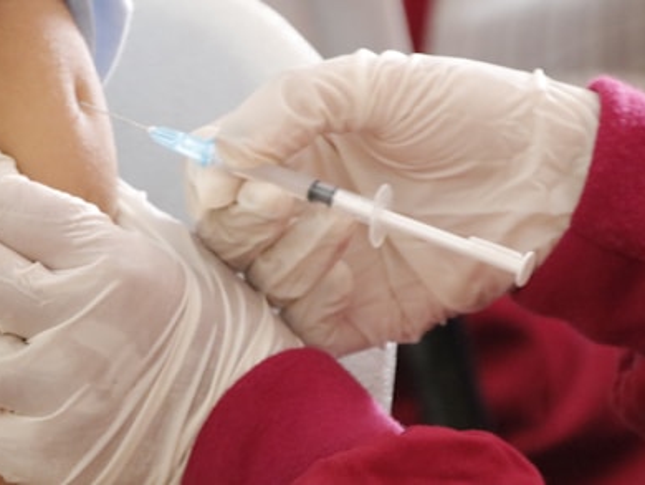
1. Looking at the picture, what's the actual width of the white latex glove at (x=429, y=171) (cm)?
I'd estimate 8.7 centimeters.
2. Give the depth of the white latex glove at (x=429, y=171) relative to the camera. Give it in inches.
Somewhere near 23.0 inches.
